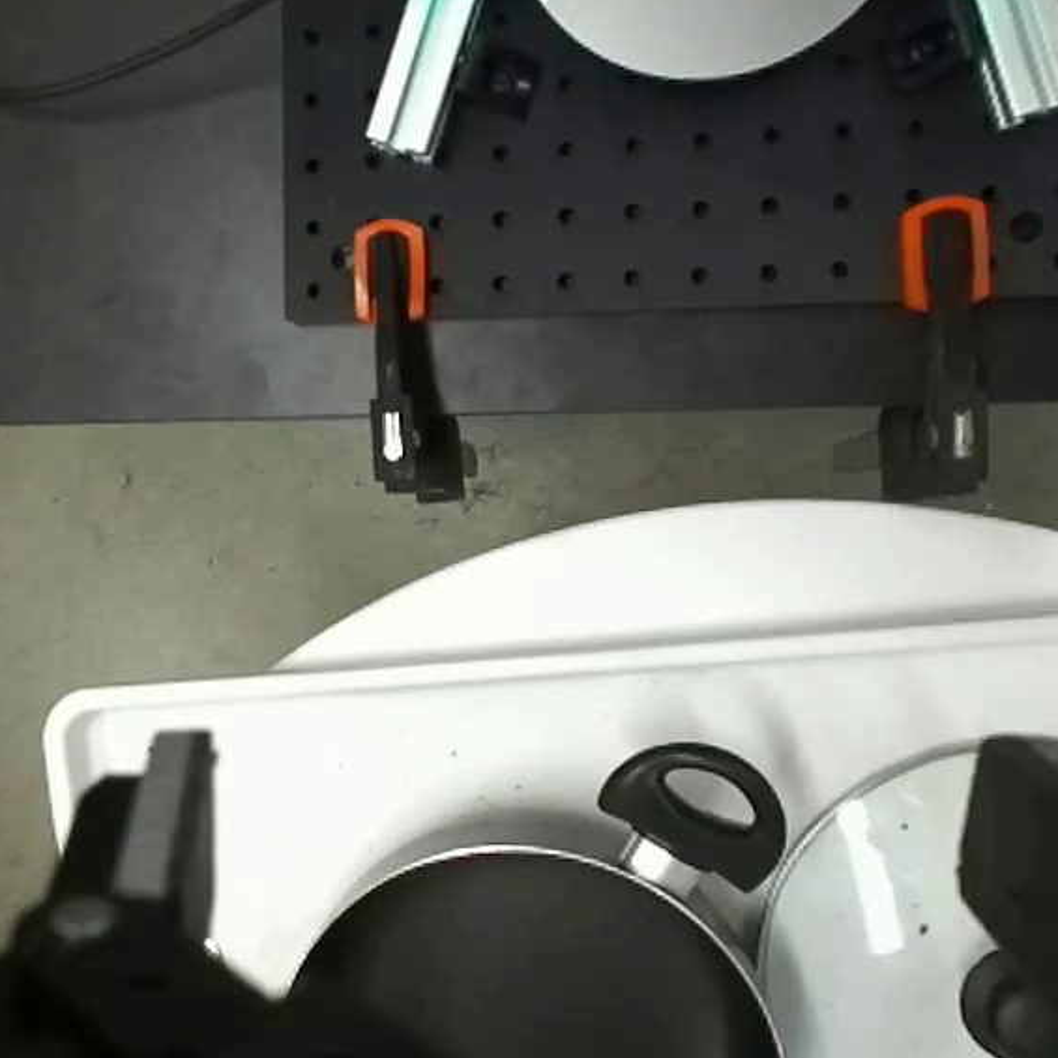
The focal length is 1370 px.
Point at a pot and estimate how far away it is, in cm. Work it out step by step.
Pixel: (542, 969)
Edges: (327, 927), (756, 917)
Apparent span = √((756 − 327)² + (927 − 917)²) = 429 px
Actual span ≈ 22.9 cm
Depth = focal length × actual span ÷ apparent span = 1370 × 22.9 ÷ 429 = 73.1 cm
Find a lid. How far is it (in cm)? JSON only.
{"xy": [867, 982], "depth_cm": 72.1}
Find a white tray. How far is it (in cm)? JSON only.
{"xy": [420, 746], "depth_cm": 76.2}
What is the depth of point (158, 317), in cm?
63.6
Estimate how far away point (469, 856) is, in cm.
75.9
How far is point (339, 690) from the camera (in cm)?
75.4
